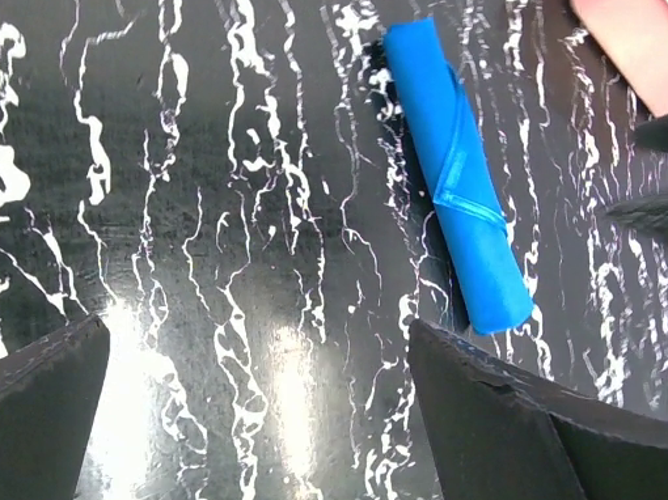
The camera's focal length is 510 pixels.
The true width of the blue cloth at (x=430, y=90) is 2.0 in.
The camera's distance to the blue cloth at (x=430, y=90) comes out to 16.1 in.
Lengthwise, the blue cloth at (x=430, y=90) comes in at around 10.4 in.
